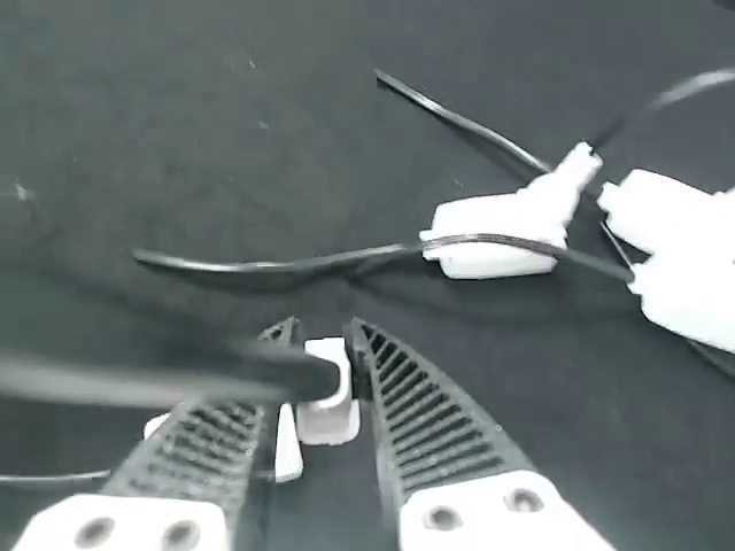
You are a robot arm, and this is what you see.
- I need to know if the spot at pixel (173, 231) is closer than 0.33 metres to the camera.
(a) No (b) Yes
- (b) Yes
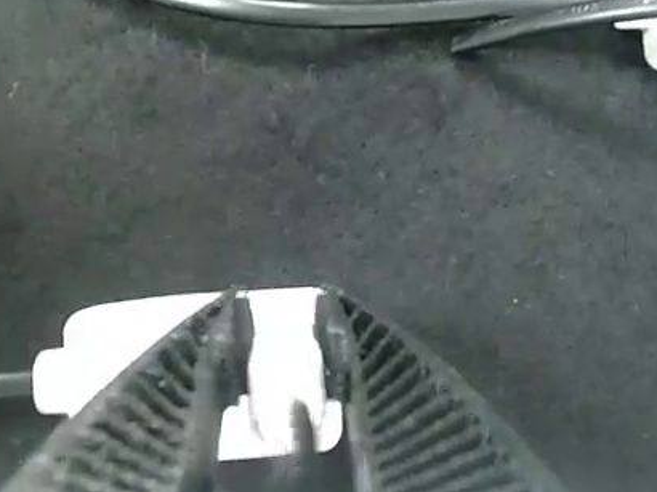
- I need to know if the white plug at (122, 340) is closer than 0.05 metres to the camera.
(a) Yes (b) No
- (b) No
